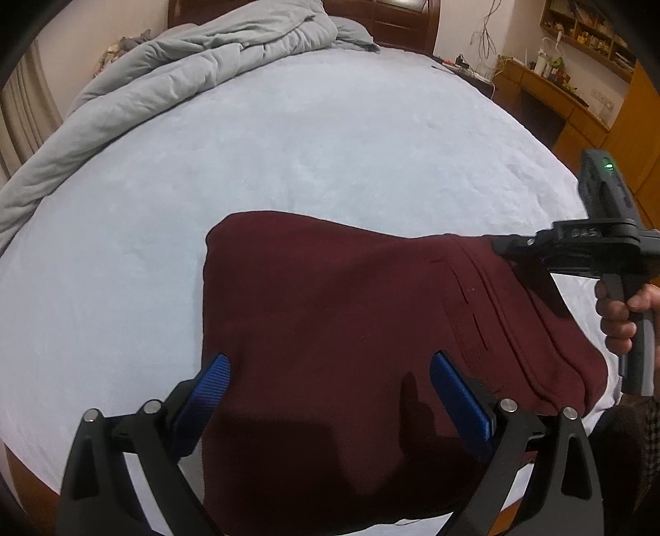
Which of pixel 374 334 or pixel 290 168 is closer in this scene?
pixel 374 334

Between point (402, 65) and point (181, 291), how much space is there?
3.846 feet

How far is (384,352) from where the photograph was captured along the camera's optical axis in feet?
0.459

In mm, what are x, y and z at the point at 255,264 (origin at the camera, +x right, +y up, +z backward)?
(-51, 10, -172)

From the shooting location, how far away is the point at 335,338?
143 mm

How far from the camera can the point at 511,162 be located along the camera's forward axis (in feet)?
1.298

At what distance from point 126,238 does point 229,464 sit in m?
0.260

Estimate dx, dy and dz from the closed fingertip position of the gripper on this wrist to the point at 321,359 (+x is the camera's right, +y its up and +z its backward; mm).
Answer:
(-4, -9, -6)

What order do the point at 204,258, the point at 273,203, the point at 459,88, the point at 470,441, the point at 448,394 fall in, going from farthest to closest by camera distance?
the point at 459,88, the point at 273,203, the point at 204,258, the point at 448,394, the point at 470,441

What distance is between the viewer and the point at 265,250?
179 millimetres

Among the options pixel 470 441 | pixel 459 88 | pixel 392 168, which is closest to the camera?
pixel 470 441

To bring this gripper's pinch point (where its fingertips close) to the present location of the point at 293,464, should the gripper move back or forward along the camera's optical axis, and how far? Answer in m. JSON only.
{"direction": "back", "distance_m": 0.026}

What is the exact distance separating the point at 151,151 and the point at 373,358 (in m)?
0.469

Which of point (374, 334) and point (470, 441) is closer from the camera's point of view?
point (470, 441)

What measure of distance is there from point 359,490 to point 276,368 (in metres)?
0.082

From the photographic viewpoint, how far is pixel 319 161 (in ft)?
1.049

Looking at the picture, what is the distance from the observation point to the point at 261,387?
0.420 feet

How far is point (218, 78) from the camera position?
0.512m

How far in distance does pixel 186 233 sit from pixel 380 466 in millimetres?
260

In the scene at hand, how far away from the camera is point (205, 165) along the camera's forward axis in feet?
0.989

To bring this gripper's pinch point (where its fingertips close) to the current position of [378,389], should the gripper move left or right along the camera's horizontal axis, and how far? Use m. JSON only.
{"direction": "right", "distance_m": 0.026}

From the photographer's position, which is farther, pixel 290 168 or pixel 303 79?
pixel 303 79

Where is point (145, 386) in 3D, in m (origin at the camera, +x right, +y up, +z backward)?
(-0.143, -0.083, -0.148)

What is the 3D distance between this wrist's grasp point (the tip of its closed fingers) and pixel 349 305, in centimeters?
3.3

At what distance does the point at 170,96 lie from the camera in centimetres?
41.4

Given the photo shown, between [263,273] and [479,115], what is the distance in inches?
30.37

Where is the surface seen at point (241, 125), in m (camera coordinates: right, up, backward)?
(-0.155, 0.270, -0.374)
